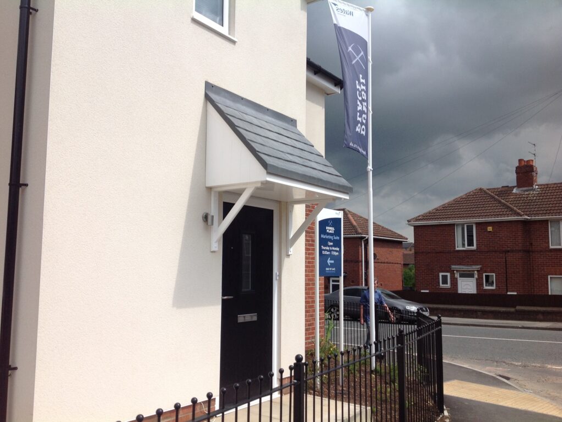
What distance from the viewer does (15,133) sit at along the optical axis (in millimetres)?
3698

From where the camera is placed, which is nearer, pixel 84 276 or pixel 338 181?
pixel 84 276

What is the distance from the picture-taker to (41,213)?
3.55 meters

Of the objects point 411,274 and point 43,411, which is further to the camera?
point 411,274

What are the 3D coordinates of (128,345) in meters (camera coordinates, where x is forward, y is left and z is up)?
(4.04, 1.28, -1.12)

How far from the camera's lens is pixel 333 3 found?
7730mm

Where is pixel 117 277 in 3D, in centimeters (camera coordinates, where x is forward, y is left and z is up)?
(399, 135, -55)

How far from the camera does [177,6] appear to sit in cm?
476

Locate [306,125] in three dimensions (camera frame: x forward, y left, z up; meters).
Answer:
(8.71, -0.46, 1.54)

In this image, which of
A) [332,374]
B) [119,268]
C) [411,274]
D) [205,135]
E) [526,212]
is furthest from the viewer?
[411,274]

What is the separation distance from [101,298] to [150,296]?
0.49 metres

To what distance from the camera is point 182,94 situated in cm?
478

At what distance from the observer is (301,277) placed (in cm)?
650

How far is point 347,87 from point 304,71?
4.54 feet

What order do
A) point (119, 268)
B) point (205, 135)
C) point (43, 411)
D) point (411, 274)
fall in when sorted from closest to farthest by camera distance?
point (43, 411) → point (119, 268) → point (205, 135) → point (411, 274)

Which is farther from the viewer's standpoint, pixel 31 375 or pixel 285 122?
pixel 285 122

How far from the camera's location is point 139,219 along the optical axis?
4216mm

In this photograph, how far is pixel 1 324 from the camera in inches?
139

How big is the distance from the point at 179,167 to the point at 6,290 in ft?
5.98

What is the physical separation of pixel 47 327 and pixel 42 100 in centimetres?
171

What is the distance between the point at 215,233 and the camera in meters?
4.94

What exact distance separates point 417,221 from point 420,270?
9.82 ft

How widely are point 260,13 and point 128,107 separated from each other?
8.29 ft
